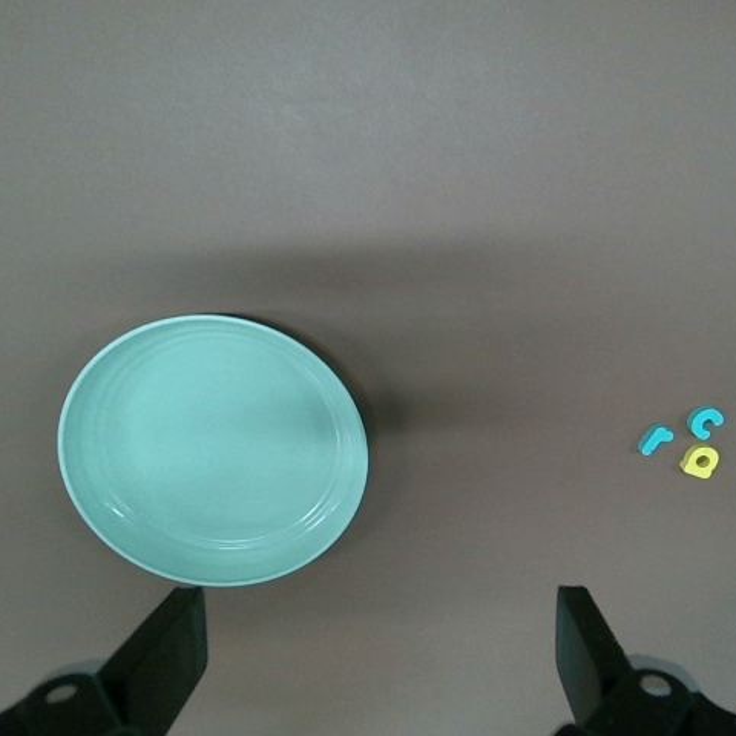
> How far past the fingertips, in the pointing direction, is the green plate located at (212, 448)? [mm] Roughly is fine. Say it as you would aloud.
Two hundred forty-five millimetres
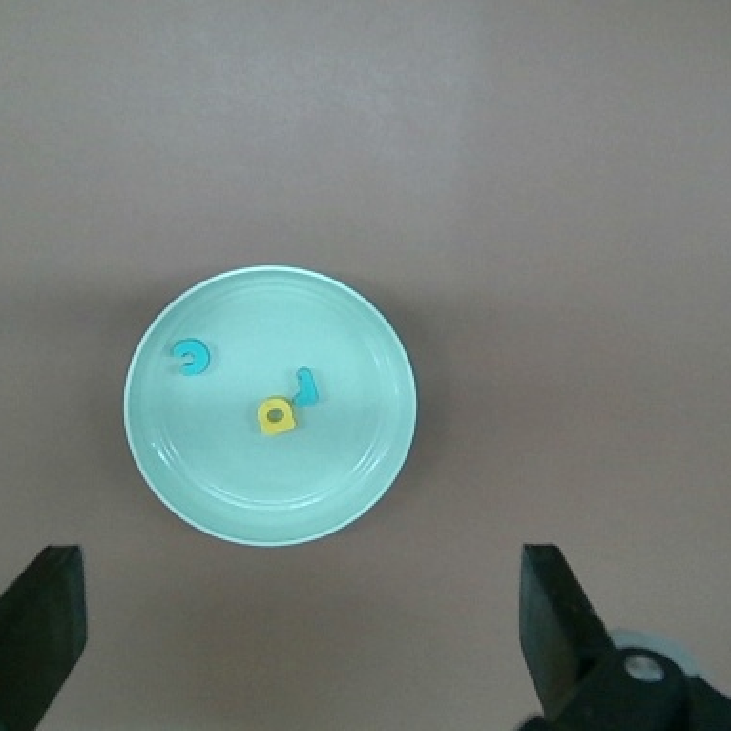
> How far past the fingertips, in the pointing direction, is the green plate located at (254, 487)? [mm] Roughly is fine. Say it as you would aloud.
Three hundred fifty-seven millimetres
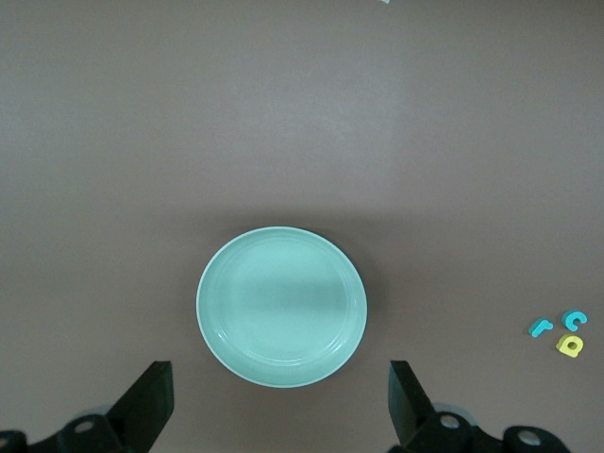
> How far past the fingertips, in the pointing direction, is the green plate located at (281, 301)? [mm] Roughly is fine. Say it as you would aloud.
Two hundred seventy-five millimetres
